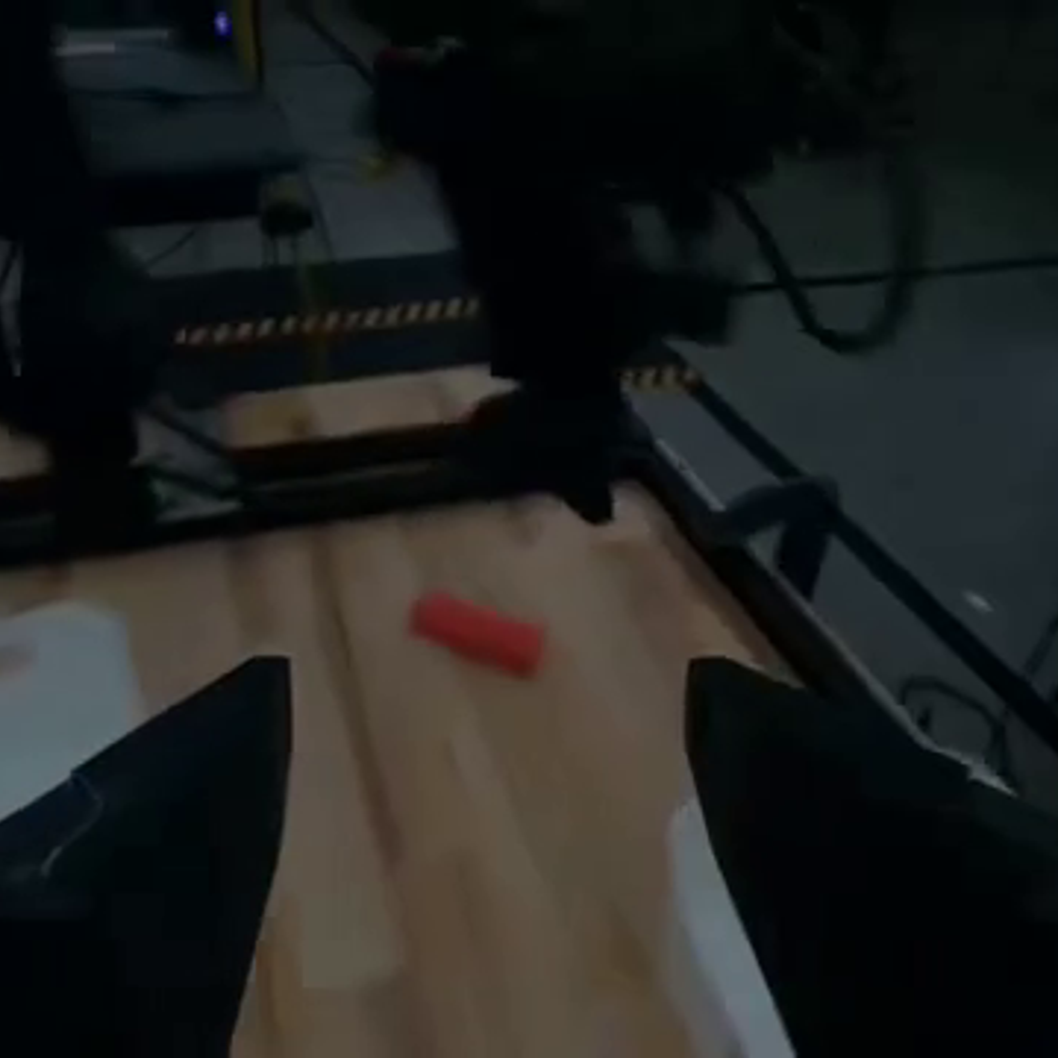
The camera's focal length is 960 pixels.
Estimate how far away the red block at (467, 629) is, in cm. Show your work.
Physical size ≈ 7.9 cm
Opposite edges: (412, 611), (543, 654)
Size in pixels = √((543 - 412)² + (654 - 611)²) = 138 px
Depth = focal length · physical size / size in pixels = 960 · 7.9 / 138 = 55.0 cm
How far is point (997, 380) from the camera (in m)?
2.706
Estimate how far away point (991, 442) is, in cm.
245.5
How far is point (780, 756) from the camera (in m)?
0.084
